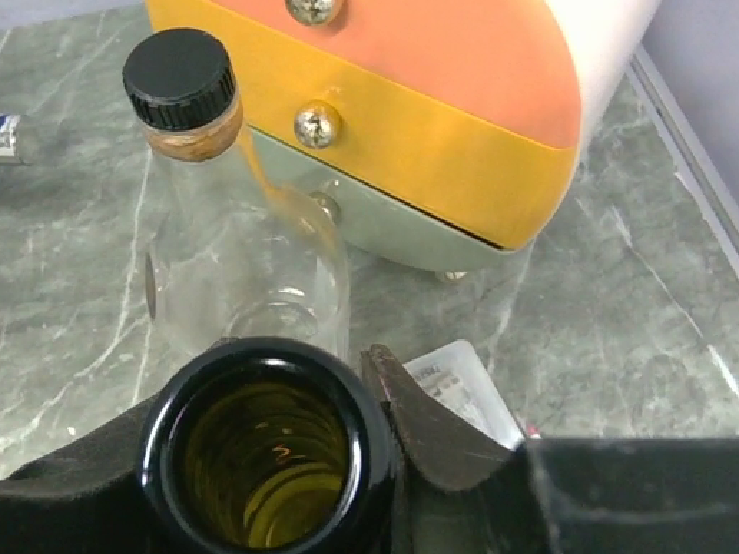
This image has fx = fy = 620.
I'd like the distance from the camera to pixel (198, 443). 8.7 cm from the camera.
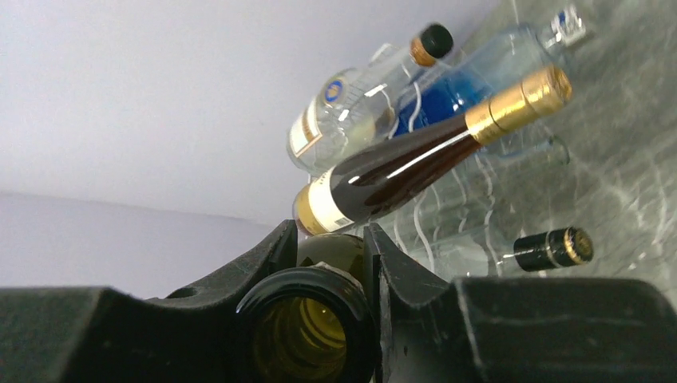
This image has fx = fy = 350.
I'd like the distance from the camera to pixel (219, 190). 71.7 cm from the camera.
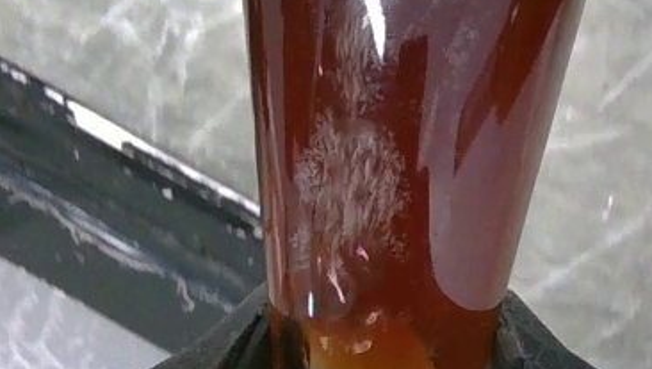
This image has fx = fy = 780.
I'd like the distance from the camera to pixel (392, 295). 11.2 cm from the camera.
